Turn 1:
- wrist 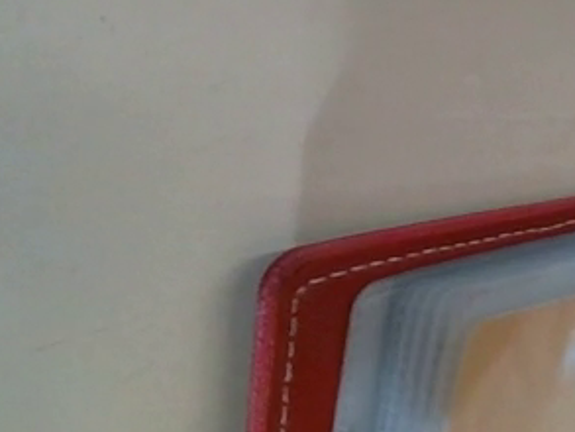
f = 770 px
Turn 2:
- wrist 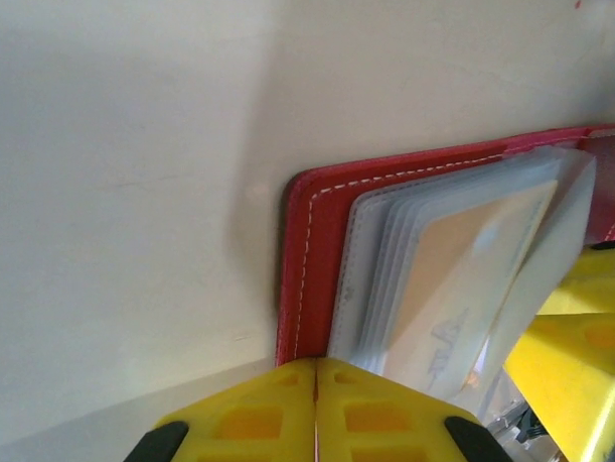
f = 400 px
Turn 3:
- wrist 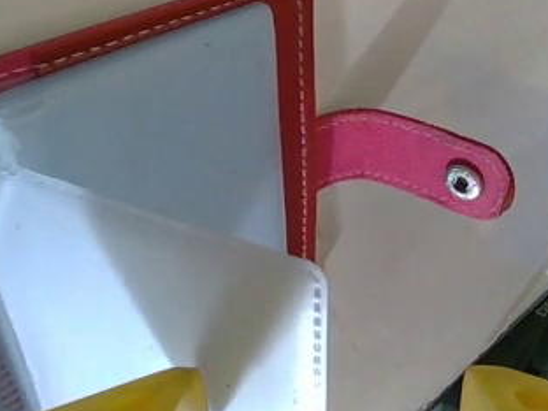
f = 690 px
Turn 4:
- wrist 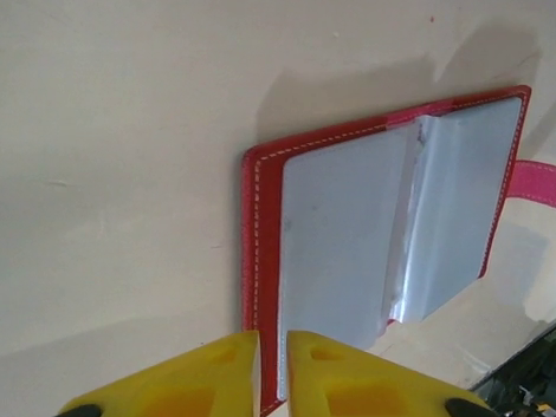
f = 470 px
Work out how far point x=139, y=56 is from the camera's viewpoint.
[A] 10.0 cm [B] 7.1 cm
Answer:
[A] 10.0 cm
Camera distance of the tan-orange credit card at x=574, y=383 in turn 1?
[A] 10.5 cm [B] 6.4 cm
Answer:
[A] 10.5 cm
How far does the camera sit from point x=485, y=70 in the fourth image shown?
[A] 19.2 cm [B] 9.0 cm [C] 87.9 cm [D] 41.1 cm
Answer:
[A] 19.2 cm
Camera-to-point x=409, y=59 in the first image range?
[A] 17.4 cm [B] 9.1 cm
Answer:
[B] 9.1 cm
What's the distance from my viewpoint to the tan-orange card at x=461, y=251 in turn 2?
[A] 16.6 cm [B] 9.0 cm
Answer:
[B] 9.0 cm
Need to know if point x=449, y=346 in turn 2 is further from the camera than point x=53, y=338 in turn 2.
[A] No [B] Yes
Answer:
[B] Yes
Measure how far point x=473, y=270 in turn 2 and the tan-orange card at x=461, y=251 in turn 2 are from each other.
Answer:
1.3 cm.
